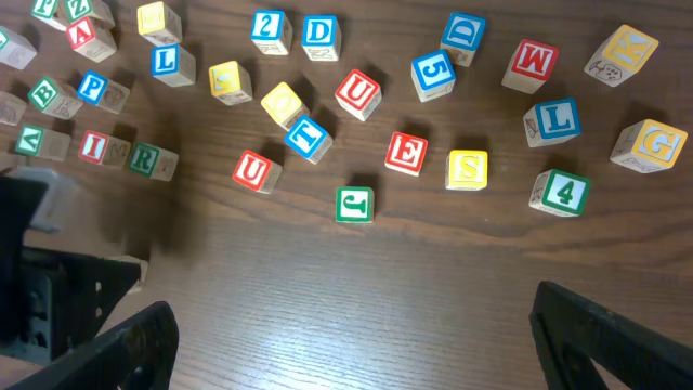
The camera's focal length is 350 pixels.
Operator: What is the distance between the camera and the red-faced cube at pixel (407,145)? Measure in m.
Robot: 0.298 meters
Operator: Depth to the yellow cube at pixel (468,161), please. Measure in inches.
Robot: 11.3 inches
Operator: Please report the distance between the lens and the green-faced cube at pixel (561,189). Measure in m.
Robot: 0.274 meters
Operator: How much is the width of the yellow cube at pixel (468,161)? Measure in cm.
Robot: 3.2 centimeters
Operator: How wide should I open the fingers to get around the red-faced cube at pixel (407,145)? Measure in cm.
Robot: 3.0 centimeters
